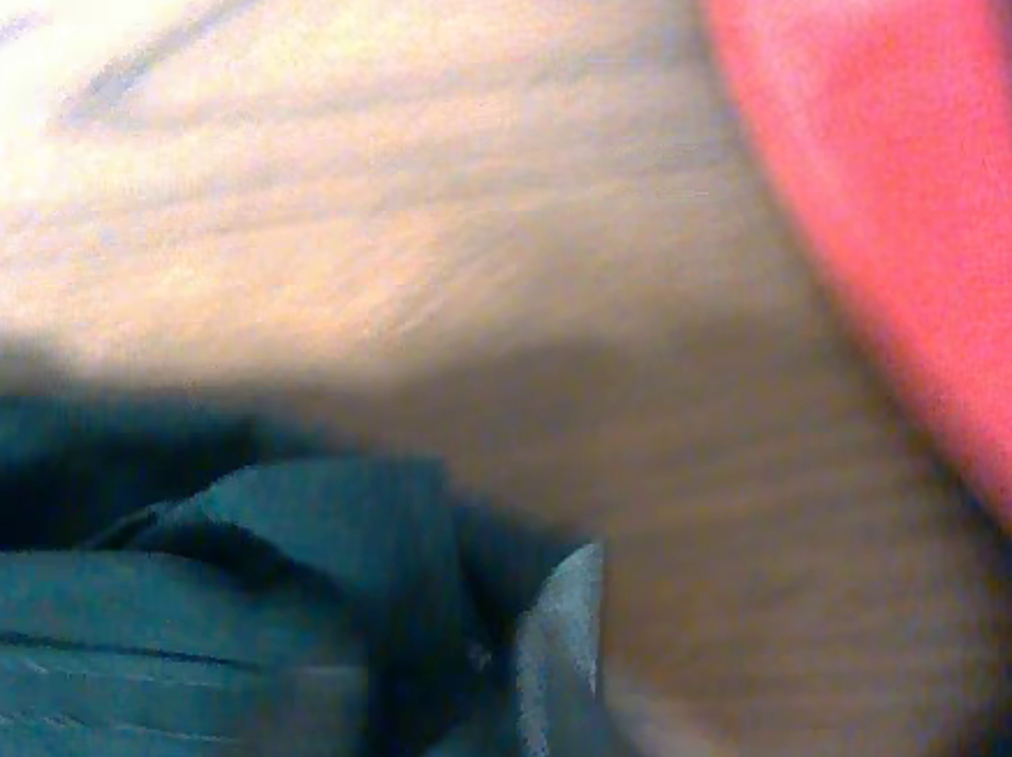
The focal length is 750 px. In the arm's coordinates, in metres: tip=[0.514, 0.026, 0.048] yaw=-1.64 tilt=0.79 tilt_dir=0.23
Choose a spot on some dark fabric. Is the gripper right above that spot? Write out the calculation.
Dark fabric: at (79, 609)
Going straight down, the gripper lands at: (508, 668)
Error right in the image: about -0.092 m
Error up in the image: about 0.010 m
Image right, in the arm's axes = (cos(yaw), sin(yaw)) = (cos(-1.64), sin(-1.64)) = (-0.069, -0.998)
Image up, in the arm's axes = (-sin(yaw), cos(yaw)) = (0.998, -0.069)
Move = error right * image right + error up * image up = -0.092 * (-0.069, -0.998) + 0.010 * (0.998, -0.069) = (0.016, 0.091) m
Target = tip + move = (0.514, 0.026) + (0.016, 0.091) = (0.530, 0.117) m
Length of the move = sqrt(0.016^2 + 0.091^2) = 0.092 m
Lined up (within 0.02 m)? 0.092 >= 0.02, so no
